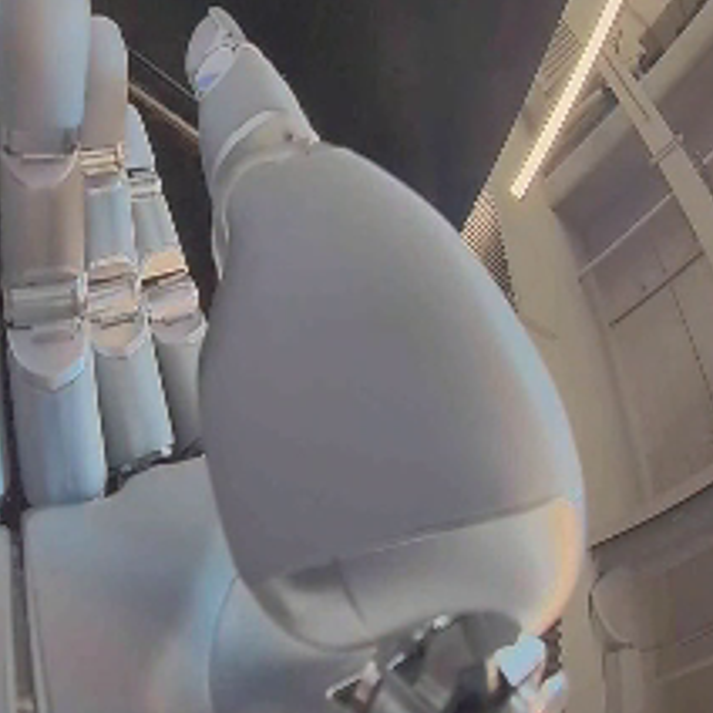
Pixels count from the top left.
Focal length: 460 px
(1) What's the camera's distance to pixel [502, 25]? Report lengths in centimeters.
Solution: 114.7 centimeters
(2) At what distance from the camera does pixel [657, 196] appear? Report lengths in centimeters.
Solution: 241.5 centimeters
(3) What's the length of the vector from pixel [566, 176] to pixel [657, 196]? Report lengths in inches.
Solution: 27.0 inches
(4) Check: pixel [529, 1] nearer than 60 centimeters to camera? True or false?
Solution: false
